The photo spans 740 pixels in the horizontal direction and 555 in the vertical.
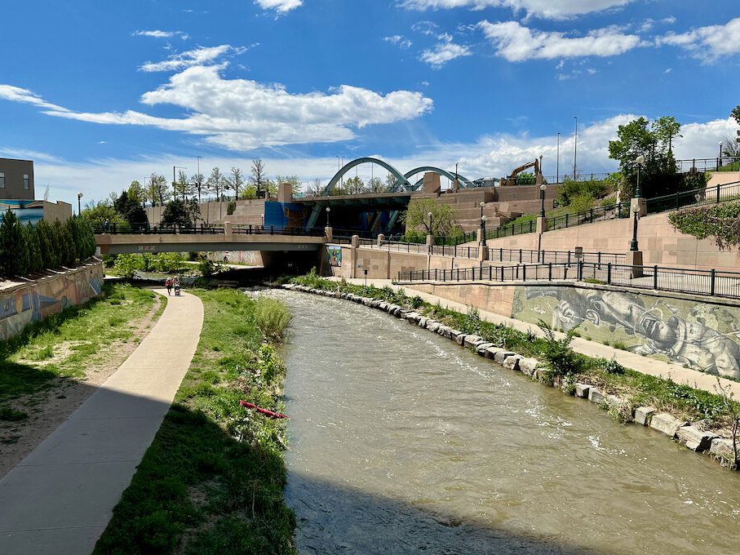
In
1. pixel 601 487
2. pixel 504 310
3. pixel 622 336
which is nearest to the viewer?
pixel 601 487

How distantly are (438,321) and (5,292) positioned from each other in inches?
738

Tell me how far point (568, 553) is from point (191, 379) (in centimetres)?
993

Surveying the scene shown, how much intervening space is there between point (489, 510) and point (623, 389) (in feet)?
24.7

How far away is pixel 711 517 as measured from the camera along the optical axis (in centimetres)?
929

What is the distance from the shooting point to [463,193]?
61.1 meters

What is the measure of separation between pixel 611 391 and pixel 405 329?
13.7 metres

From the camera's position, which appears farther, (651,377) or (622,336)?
(622,336)

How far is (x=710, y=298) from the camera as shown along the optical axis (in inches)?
624

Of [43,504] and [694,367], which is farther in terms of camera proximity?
[694,367]

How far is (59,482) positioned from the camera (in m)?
7.76

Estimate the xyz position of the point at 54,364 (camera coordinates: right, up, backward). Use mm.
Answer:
(-8719, -2406, -14585)

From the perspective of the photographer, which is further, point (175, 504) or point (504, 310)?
point (504, 310)

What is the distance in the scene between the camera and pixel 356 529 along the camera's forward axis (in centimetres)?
889

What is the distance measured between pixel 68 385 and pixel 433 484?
912 cm

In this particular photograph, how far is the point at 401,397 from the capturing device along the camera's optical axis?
16.0 metres

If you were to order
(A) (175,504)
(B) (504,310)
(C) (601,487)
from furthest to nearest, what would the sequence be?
(B) (504,310) → (C) (601,487) → (A) (175,504)

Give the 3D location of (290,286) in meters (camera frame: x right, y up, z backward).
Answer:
(-7.64, -0.91, -49.89)

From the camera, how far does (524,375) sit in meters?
18.3

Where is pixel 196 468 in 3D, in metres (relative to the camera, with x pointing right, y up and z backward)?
(-2.95, -3.26, -8.89)

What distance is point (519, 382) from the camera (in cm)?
1747

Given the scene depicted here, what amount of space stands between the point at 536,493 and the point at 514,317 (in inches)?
647

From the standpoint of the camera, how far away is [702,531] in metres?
8.90
